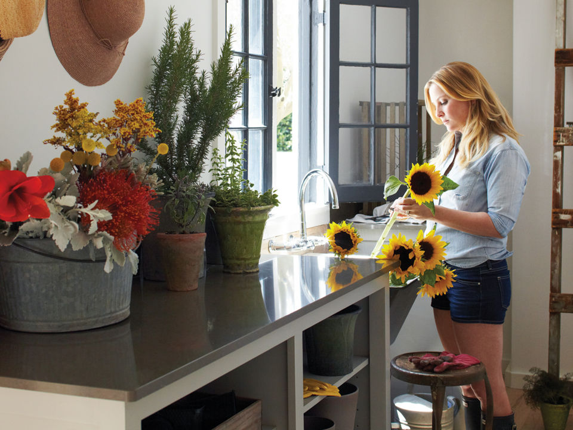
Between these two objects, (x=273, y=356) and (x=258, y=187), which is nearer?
(x=273, y=356)

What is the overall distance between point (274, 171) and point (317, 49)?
981 millimetres

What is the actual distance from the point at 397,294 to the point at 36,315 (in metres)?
1.76

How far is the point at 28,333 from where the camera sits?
1.31m

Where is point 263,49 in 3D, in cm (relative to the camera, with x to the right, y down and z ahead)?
(-11, -77, 324)

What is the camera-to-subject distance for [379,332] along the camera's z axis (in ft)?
7.09

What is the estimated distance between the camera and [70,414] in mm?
1029

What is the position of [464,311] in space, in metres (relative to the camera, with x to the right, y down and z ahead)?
(0.68, 0.37, 2.65)

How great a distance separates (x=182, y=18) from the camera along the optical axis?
2273 millimetres

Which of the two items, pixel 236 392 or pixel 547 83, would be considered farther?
pixel 547 83

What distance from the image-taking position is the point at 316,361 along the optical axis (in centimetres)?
200

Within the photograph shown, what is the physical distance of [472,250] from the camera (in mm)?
2628

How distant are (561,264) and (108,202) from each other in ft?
10.4

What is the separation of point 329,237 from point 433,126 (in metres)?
2.63

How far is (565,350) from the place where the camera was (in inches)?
161

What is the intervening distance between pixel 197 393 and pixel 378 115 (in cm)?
268

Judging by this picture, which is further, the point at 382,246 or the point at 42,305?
the point at 382,246

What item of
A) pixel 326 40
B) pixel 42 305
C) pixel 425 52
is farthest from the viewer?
pixel 425 52

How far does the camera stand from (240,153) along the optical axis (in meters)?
2.00

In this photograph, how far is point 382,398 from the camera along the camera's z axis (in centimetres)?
215

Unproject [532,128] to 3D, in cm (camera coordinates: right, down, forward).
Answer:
(142, -50, 405)

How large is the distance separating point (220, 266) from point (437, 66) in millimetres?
3058

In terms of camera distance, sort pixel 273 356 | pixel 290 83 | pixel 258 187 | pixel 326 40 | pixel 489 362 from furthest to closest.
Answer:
pixel 290 83
pixel 326 40
pixel 258 187
pixel 489 362
pixel 273 356
